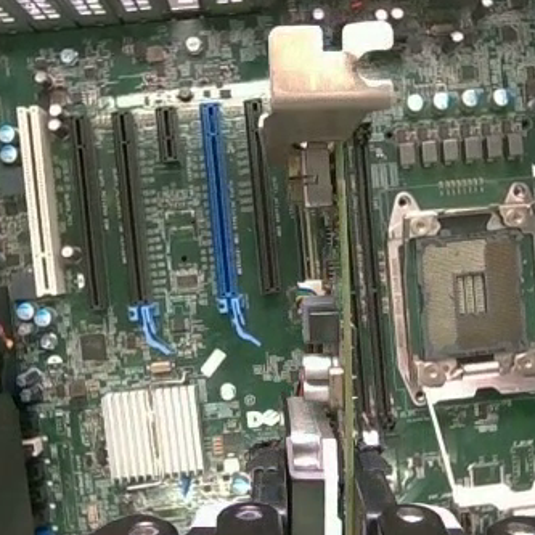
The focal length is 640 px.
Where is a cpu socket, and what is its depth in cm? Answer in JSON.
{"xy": [468, 277], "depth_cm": 30.3}
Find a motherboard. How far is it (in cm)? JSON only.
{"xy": [169, 262], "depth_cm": 29.9}
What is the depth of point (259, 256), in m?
0.299
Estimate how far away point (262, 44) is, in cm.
29.8
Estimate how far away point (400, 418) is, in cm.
30.6
